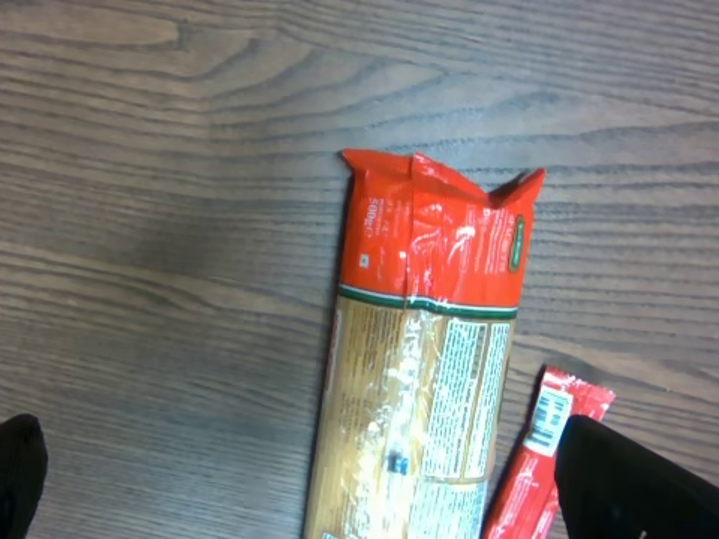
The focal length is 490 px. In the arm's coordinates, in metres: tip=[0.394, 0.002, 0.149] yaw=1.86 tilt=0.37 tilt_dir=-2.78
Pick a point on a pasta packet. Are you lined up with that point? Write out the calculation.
Pasta packet: pixel (427, 330)
Spot straight below the gripper: (300, 310)
Offset right in the image ≈ 0.055 m
Offset up in the image ≈ -0.001 m
Image right, in the arm's axes = (cos(yaw), sin(yaw)) = (cos(1.86), sin(1.86)) = (-0.285, 0.958)
Image up, in the arm's axes = (-sin(yaw), cos(yaw)) = (-0.958, -0.285)
Move = offset right * image right + offset up * image up = 0.055 * (-0.285, 0.958) + (-0.001) * (-0.958, -0.285) = (-0.015, 0.053) m
New position = tip + move = (0.394, 0.002) + (-0.015, 0.053) = (0.379, 0.055) m
Length of the move = sqrt((-0.015)^2 + 0.053^2) = 0.055 m
Lined up (within 0.02 m)? 0.055 >= 0.02, so no
